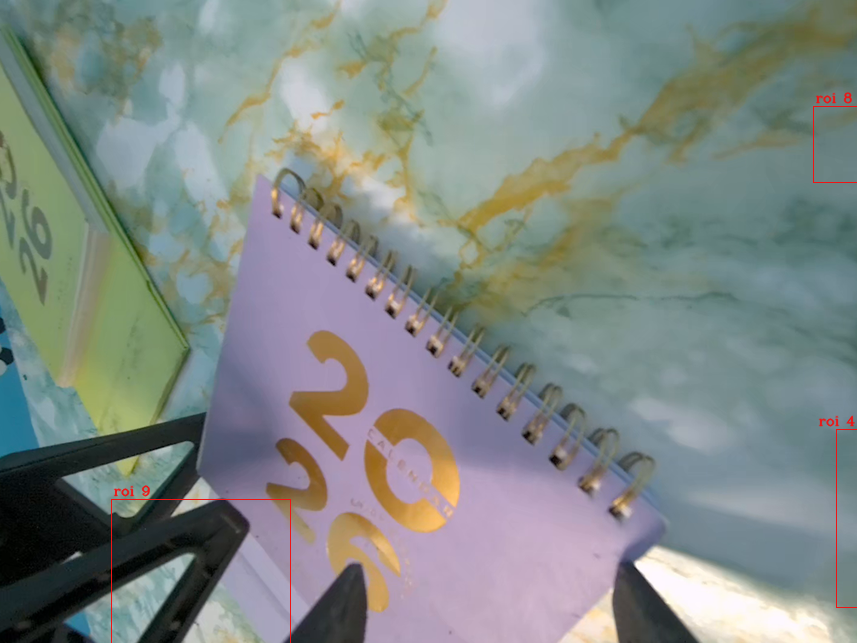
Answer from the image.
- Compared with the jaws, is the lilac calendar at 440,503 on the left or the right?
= left
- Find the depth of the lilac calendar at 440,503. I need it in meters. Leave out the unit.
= 0.120
